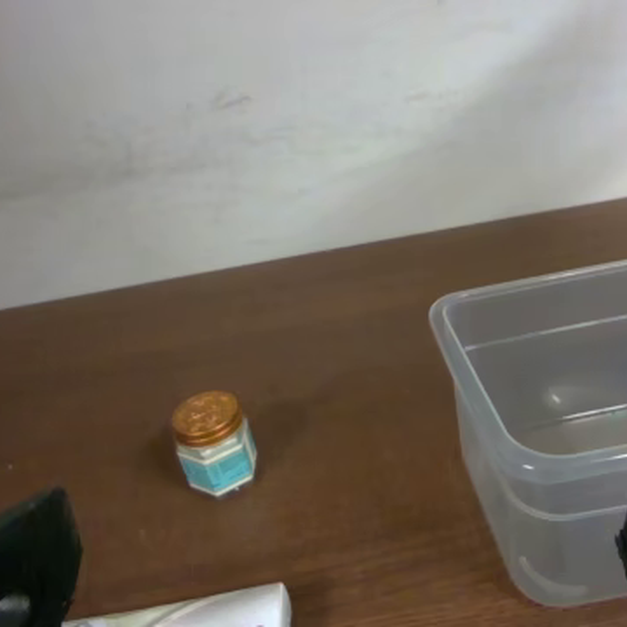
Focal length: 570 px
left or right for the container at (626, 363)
right
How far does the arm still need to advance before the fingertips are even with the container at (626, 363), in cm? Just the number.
21.6
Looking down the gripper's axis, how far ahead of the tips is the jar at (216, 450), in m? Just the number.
0.179
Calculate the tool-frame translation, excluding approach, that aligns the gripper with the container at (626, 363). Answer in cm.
right 16.0; down 10.0
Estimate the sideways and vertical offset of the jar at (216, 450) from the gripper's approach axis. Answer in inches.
left 3.0; down 5.3
